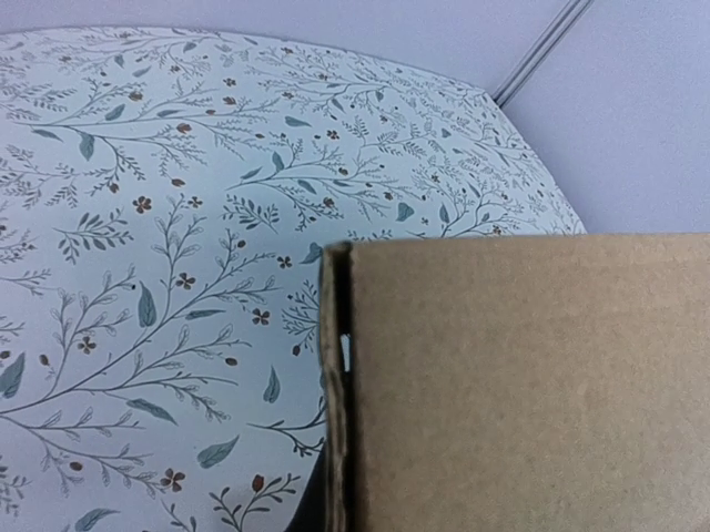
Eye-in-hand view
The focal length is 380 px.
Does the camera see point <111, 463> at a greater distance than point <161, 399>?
nope

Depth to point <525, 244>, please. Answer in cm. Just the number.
6.5

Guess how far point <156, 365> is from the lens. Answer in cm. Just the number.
22.1

